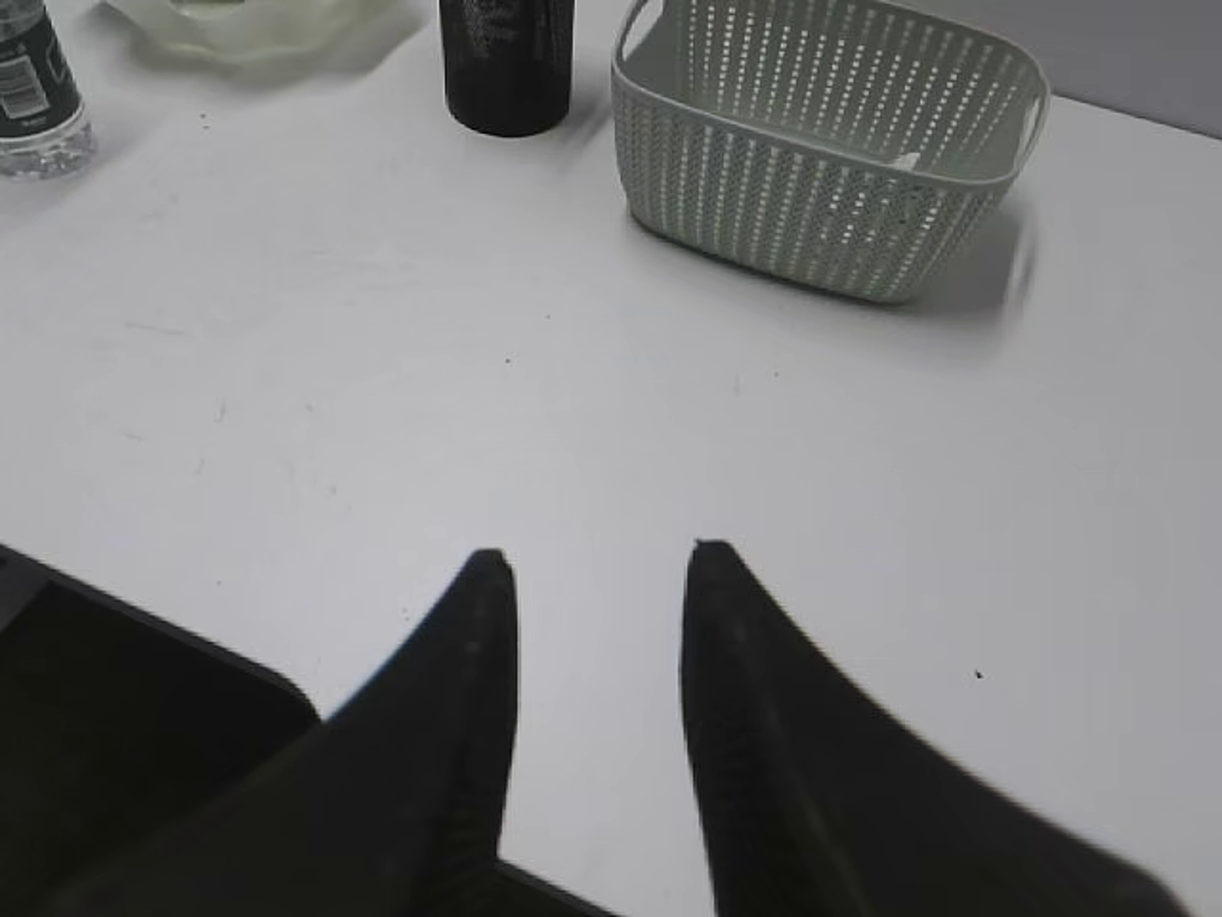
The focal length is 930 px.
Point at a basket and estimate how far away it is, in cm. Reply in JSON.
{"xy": [812, 186], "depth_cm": 43.1}
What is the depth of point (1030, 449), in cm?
43.0
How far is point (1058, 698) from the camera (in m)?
0.355
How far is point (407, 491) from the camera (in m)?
0.395
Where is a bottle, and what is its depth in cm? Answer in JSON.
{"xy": [506, 46], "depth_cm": 51.8}
